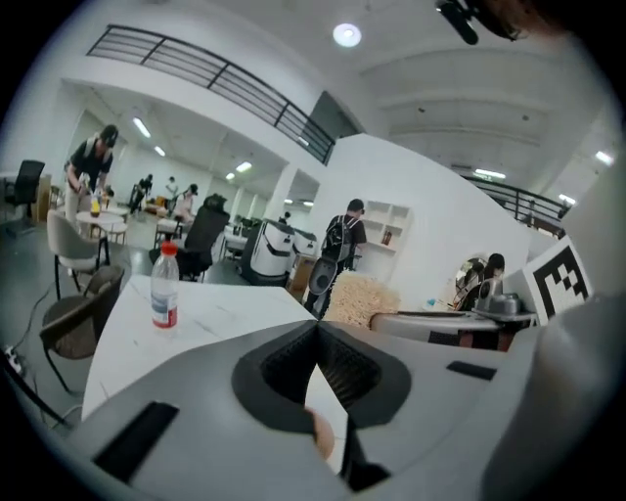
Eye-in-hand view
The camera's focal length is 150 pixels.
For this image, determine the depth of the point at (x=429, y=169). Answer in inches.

Depth: 71.3 in.

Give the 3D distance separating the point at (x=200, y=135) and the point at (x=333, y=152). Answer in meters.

Estimated: 3.311 m.

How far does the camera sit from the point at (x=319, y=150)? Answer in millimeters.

Close to 3478 mm.

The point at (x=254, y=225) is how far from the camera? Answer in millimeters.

About 2306 mm from the camera.

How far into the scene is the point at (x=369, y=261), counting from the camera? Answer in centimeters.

227.2 cm or so.

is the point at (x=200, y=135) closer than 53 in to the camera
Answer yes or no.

no

